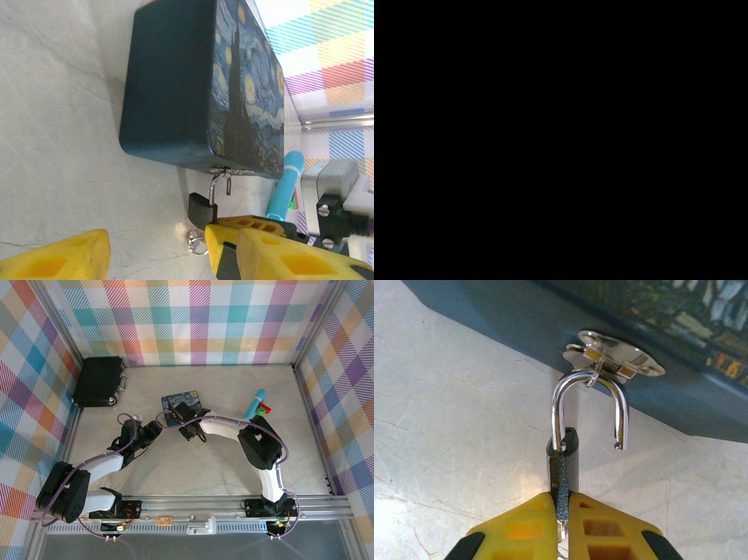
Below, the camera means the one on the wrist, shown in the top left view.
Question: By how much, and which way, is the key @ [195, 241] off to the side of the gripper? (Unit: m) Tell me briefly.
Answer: Relative to the jaws, the side-to-side position of the key @ [195, 241] is 0.025 m right.

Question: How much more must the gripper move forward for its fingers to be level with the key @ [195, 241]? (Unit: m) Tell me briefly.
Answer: The key @ [195, 241] lies ahead of the gripper tips, along the gripper axis, by 0.120 m.

